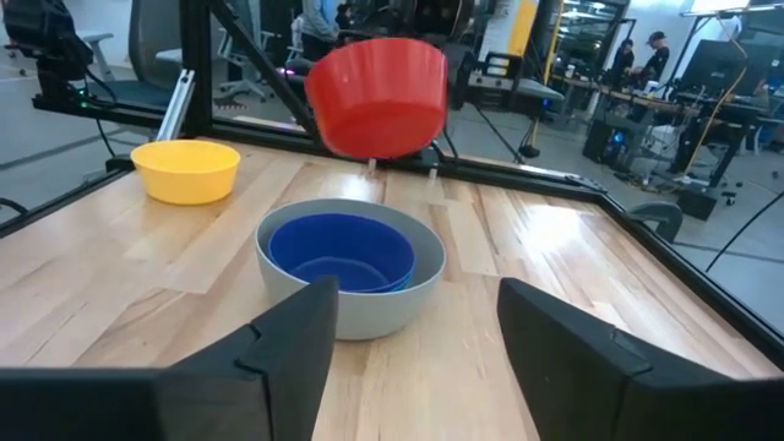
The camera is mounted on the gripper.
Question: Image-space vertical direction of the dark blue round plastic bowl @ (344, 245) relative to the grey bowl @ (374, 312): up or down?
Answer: Up.

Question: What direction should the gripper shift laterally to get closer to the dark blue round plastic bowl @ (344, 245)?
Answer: Left.

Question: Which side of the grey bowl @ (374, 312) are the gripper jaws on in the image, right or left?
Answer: Right.

